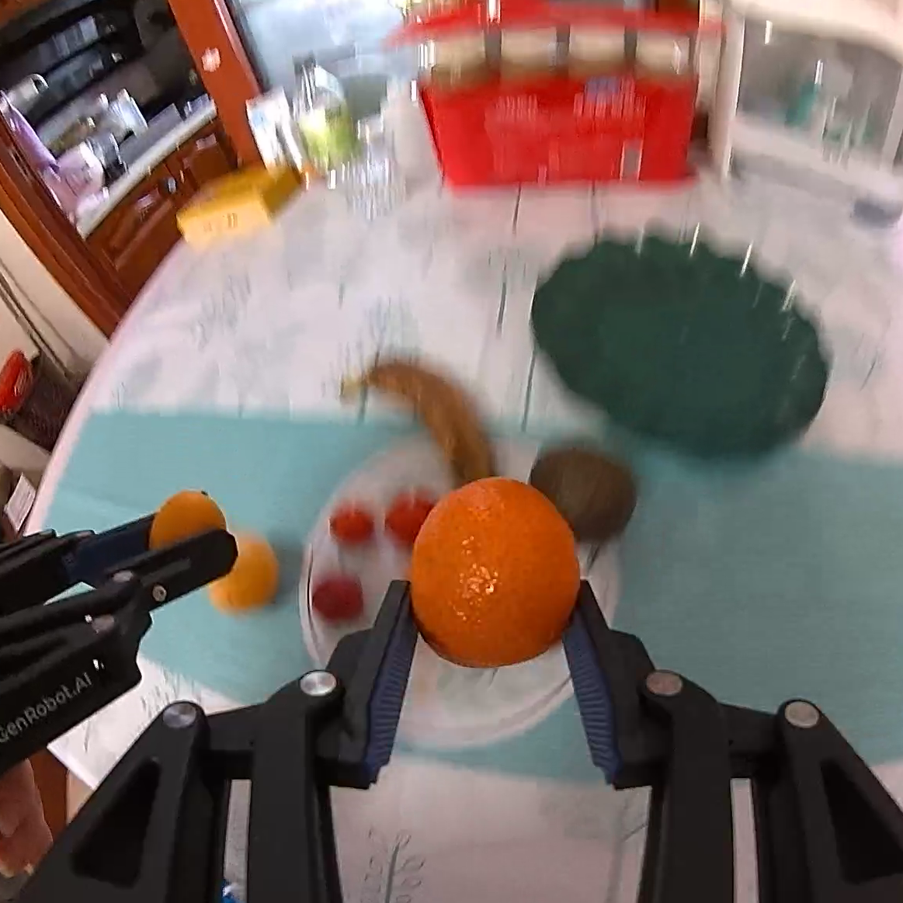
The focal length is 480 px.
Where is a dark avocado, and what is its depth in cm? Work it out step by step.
Pixel: (585, 496)
Endpoints: (556, 446), (624, 529)
Size in pixels = √((624 − 556)² + (529 − 446)²) = 107 px
Real size ≈ 5.9 cm
Distance = focal length × real size / size in pixels = 480 × 5.9 / 107 = 26.5 cm
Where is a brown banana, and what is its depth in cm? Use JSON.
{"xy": [441, 409], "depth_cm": 30.9}
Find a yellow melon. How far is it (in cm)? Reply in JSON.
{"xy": [248, 574], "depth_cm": 26.5}
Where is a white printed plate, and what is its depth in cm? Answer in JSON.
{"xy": [487, 712], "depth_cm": 24.9}
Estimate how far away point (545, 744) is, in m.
0.236
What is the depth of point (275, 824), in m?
0.045
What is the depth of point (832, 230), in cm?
40.3
